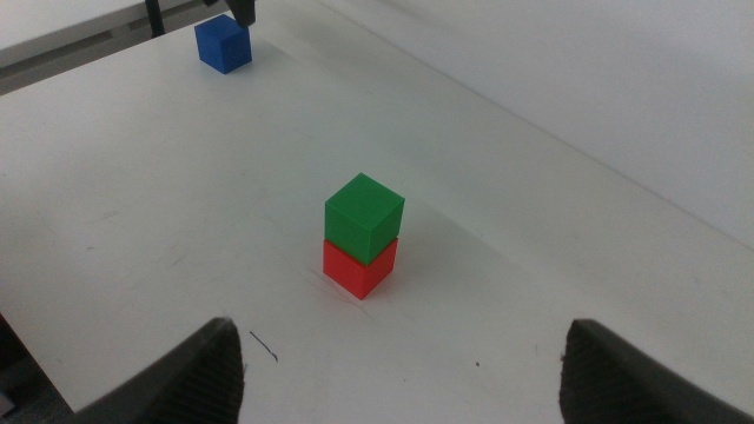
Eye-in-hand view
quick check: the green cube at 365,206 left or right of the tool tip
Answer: Should be left.
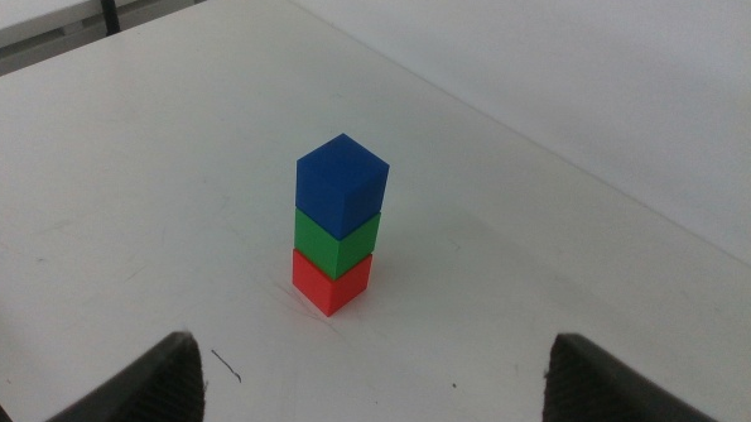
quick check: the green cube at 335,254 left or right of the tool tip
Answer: Should be left.
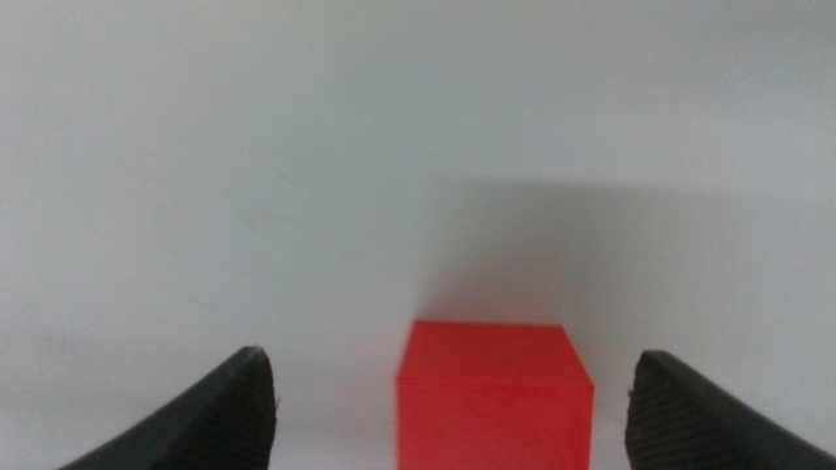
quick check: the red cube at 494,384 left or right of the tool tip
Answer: Should be right.
